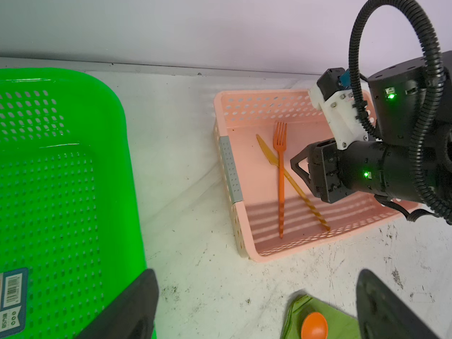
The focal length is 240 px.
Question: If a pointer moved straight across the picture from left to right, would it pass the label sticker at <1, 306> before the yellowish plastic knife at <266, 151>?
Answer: Yes.

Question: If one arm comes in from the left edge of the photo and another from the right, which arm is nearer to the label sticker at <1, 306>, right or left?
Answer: Left.

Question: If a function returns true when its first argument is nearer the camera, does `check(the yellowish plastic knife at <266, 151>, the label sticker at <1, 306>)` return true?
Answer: No.

